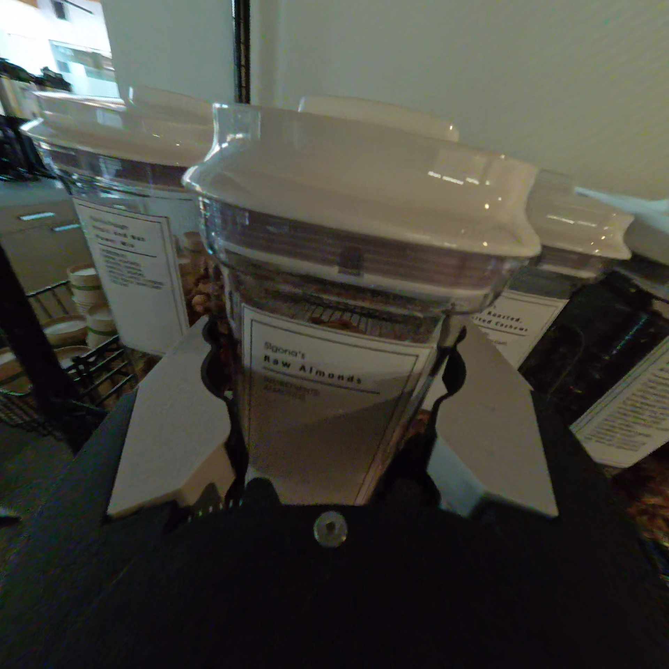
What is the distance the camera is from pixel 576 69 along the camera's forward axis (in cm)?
40.7

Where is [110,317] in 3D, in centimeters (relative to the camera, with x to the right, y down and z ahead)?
(-31.0, -2.4, 38.8)

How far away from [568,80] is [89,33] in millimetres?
6924

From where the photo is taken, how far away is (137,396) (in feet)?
0.264

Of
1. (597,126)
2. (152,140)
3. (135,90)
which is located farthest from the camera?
(597,126)

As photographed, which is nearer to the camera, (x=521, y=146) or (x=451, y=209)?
(x=451, y=209)

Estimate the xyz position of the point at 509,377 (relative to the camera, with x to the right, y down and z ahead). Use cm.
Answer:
(5.6, 1.4, 8.9)

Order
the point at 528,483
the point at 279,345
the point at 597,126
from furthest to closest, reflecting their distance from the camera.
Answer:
the point at 597,126, the point at 279,345, the point at 528,483

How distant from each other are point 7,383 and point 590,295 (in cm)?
62.1

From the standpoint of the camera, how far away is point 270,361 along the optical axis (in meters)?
0.093

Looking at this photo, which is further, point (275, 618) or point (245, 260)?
point (245, 260)

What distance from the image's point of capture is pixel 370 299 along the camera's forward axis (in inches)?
2.94

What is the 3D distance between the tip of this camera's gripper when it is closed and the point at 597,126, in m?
0.581

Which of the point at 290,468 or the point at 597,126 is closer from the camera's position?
the point at 290,468

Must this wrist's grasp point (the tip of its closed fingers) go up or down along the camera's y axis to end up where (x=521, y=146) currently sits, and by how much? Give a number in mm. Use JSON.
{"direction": "up", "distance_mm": 297}

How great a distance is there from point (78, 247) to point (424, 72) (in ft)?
7.747

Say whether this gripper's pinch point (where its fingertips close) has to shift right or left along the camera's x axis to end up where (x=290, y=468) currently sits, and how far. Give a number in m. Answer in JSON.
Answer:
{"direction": "left", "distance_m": 0.019}

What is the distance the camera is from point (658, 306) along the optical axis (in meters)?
0.163

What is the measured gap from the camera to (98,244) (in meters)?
0.179

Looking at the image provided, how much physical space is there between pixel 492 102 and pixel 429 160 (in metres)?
0.557

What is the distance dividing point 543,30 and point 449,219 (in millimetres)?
585

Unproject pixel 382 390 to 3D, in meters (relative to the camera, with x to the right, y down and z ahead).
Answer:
(0.016, 0.019, 0.095)

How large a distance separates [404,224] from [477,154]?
22mm

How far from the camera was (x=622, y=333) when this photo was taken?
0.181 metres

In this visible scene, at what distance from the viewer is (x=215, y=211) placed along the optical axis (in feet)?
0.225

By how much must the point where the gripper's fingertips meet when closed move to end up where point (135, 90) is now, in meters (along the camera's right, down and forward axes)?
(-0.132, -0.146, 0.033)

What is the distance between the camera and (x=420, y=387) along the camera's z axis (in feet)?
0.326
